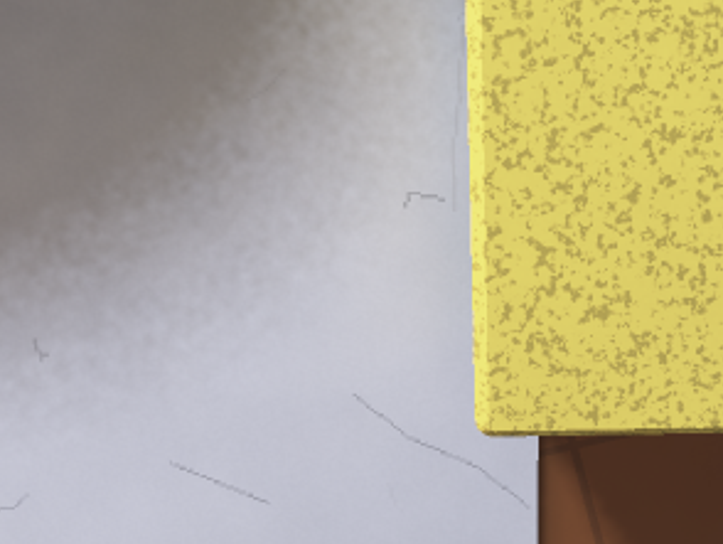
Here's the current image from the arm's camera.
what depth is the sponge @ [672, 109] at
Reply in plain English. Measured from the camera, the sponge @ [672, 109] is 19.0 centimetres away.
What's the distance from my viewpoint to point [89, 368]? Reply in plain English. The camera sees point [89, 368] at a depth of 25.0 centimetres.
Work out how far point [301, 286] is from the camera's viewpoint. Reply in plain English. From the lens, point [301, 286] is about 24.1 centimetres away.
